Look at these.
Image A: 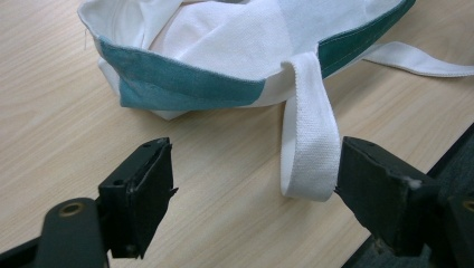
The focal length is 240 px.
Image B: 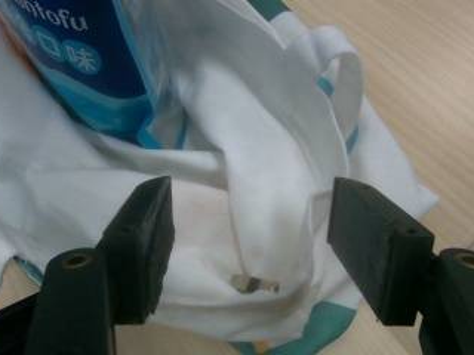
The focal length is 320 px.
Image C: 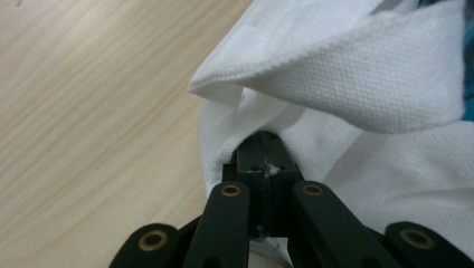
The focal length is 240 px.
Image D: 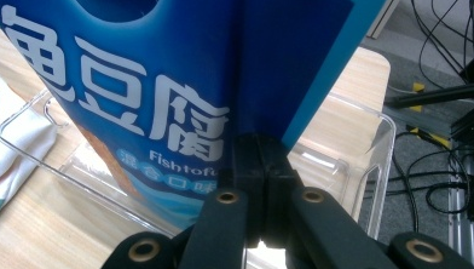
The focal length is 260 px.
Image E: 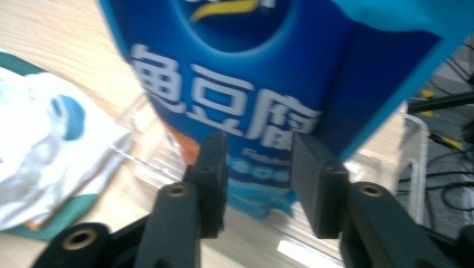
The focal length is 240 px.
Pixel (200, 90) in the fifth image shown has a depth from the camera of 6 inches.
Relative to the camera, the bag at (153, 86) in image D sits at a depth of 4 inches.
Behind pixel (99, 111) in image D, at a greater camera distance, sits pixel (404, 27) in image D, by 50 inches.
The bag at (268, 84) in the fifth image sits 5 inches from the camera.
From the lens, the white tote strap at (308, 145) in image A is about 5 inches away.
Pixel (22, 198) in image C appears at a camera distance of 5 inches.
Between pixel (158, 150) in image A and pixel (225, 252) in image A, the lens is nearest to pixel (158, 150) in image A.
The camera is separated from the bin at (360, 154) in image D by 11 inches.
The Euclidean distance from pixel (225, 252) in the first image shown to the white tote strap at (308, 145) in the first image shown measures 4 inches.
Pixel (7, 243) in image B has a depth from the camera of 5 inches.
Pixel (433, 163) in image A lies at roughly 7 inches from the camera.
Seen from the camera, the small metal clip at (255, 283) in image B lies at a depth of 6 inches.
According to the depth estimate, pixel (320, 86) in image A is 5 inches from the camera.
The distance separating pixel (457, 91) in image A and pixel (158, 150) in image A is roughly 10 inches.
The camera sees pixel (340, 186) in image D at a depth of 10 inches.
